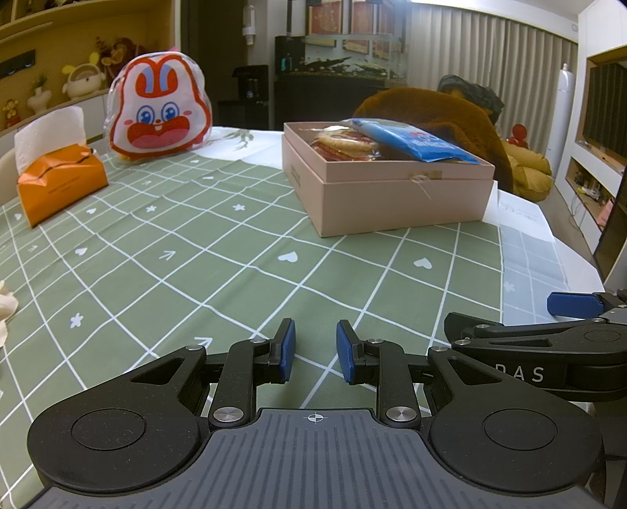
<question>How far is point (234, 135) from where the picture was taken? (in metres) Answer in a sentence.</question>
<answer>Point (234, 135) lies at roughly 0.572 metres from the camera.</answer>
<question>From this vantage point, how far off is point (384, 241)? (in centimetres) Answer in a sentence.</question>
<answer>Point (384, 241) appears at a camera distance of 25.8 centimetres.</answer>
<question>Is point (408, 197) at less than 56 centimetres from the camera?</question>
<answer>yes</answer>
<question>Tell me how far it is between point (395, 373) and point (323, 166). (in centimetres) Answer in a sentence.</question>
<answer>The actual distance between point (395, 373) and point (323, 166) is close to 18.5 centimetres.</answer>
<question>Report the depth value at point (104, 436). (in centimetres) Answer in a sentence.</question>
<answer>The estimated depth of point (104, 436) from the camera is 4.3 centimetres.</answer>
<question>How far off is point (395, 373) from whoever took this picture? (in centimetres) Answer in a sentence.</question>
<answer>Point (395, 373) appears at a camera distance of 8.0 centimetres.</answer>
